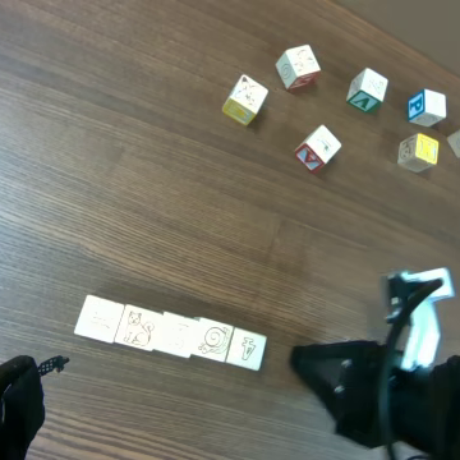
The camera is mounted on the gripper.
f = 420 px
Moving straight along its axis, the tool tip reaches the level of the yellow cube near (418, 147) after 0.376m.
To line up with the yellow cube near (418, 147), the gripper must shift right.
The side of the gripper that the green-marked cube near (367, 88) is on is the right.
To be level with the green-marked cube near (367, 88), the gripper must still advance 0.395m.
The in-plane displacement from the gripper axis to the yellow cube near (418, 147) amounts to 0.189m right and 0.045m down.
